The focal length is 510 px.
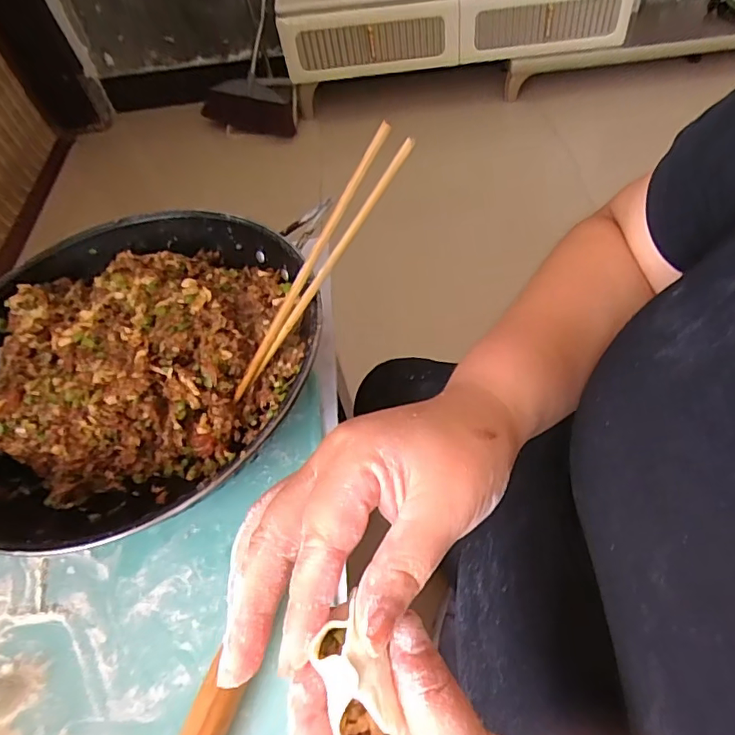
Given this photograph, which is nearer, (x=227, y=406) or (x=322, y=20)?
(x=227, y=406)

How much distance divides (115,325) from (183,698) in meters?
0.288

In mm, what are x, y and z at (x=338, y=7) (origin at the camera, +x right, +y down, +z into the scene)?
(-76, -1137, 1688)

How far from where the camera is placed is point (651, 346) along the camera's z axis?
199 mm

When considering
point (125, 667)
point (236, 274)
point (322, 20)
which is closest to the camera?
point (125, 667)

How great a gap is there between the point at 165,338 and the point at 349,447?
0.311m

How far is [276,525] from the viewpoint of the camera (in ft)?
0.622

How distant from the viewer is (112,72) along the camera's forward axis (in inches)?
86.45

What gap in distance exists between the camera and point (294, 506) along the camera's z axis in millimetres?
193

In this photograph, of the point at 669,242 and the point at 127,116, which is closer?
the point at 669,242

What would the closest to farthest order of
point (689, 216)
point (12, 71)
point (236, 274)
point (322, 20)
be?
1. point (689, 216)
2. point (236, 274)
3. point (322, 20)
4. point (12, 71)

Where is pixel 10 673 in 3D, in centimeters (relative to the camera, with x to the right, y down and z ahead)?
(-24.1, 21.3, 37.8)

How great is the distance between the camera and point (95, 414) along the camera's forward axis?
1.398 ft

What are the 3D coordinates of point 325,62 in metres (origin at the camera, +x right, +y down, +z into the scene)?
(-0.128, -1.047, 1.834)

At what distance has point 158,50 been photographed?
220.5 cm

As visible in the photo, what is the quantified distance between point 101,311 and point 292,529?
0.359 meters

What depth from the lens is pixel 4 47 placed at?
1959 millimetres

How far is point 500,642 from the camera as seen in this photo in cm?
27.4

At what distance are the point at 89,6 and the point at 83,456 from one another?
7.512 ft

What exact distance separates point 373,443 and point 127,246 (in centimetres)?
43.3

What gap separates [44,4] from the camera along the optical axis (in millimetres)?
1995

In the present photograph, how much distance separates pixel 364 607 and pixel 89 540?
236 mm
